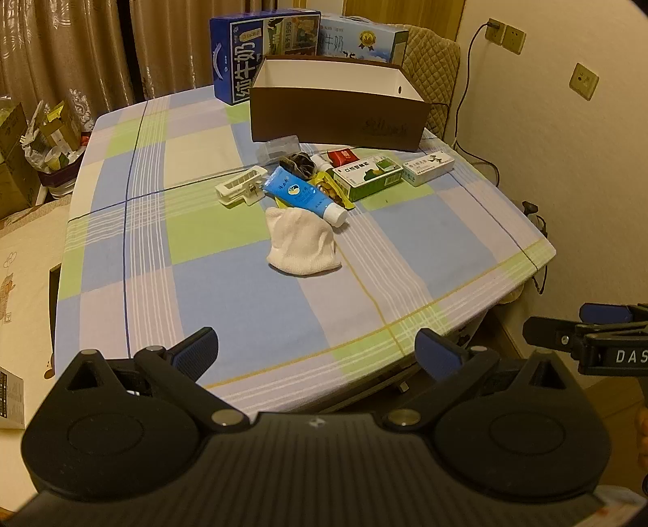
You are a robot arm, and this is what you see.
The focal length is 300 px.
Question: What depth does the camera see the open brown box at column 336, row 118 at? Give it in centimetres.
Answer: 52.6 centimetres

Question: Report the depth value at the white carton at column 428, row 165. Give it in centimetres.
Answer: 51.3 centimetres

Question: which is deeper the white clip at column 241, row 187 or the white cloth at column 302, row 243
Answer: The white clip

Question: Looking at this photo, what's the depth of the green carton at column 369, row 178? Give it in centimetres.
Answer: 46.3 centimetres

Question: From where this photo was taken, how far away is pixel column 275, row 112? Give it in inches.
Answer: 20.2 inches

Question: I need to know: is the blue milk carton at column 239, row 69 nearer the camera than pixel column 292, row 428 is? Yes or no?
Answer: No

